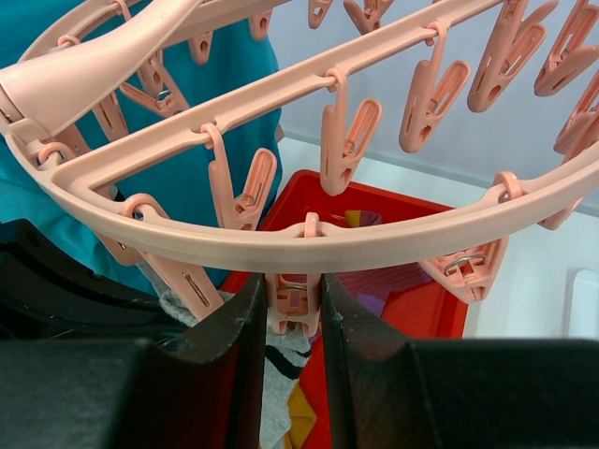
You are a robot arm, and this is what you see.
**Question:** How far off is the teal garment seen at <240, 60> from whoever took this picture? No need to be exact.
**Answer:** 386 mm

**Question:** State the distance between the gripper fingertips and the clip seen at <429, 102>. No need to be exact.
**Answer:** 122 mm

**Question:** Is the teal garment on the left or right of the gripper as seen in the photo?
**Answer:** Left

